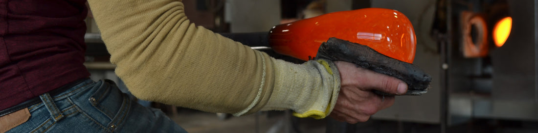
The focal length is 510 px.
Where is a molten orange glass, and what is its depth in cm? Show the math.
Pixel: (350, 30)
Edge pixels: (269, 34), (414, 32)
Span in the image = √((414 - 269)² + (34 - 32)²) = 145 px
True span ≈ 22.0 cm
Depth = focal length × true span / span in the image = 510 × 22.0 / 145 = 77.4 cm
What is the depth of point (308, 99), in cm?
75.4
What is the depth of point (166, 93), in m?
0.68
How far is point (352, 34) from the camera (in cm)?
77.6
